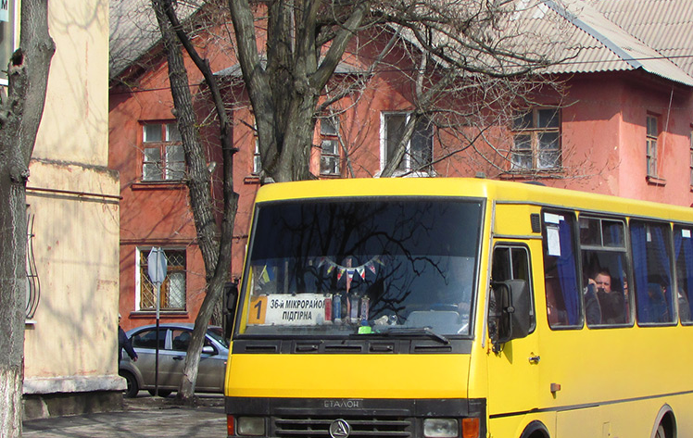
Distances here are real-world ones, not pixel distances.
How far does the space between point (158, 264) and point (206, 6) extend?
7.89m

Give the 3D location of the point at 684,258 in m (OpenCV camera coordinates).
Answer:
(3.50, 0.41, 13.06)

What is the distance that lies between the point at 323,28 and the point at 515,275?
507cm

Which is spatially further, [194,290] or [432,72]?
[194,290]

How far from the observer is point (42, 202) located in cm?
1913

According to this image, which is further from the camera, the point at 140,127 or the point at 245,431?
the point at 140,127

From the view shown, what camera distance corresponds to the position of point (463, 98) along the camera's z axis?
77.7ft

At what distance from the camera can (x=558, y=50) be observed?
96.3 ft

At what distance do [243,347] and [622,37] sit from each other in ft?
93.6

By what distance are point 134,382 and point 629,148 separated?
48.8 feet

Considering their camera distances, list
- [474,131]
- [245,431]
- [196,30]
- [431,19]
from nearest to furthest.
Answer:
1. [245,431]
2. [431,19]
3. [196,30]
4. [474,131]

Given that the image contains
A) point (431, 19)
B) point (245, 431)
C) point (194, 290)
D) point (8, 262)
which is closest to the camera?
point (245, 431)

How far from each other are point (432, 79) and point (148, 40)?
44.9 ft

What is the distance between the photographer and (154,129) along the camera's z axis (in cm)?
3636

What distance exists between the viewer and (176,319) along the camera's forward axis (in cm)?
3579

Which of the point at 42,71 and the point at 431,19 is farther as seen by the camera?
the point at 431,19

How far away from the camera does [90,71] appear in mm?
20034

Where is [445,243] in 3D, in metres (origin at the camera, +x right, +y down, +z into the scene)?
(0.73, 0.18, 9.47)

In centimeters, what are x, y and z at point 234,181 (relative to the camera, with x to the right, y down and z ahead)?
(-311, -103, 3596)

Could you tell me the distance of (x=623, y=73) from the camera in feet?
106

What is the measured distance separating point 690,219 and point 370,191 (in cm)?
486

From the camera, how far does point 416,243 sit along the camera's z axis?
9539 millimetres

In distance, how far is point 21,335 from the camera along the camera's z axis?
1132cm
